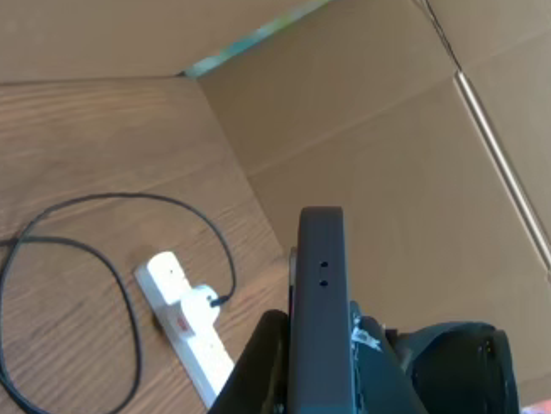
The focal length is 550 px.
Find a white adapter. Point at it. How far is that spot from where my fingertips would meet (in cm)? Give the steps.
Where the fingertips would meet: at (323, 338), depth ≈ 9.5 cm
White adapter: at (183, 310), depth ≈ 64.3 cm
Ahead = object depth - fingertip depth = 64.3 - 9.5 = 54.8 cm
Right of the fingertips ≈ -17.0 cm
Down from the fingertips ≈ 16.1 cm
Straight-line distance = √(ahead² + right² + down²) = √(54.8² + (-17.0)² + 16.1²) = 59.6 cm
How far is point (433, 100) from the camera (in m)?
0.958
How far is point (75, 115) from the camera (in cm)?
70.1
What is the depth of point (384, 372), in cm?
7.1
